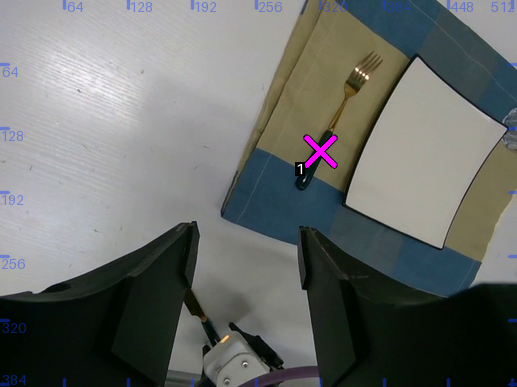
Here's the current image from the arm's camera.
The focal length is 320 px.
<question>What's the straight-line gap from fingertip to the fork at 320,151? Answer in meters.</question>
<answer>Approximately 0.277 meters</answer>
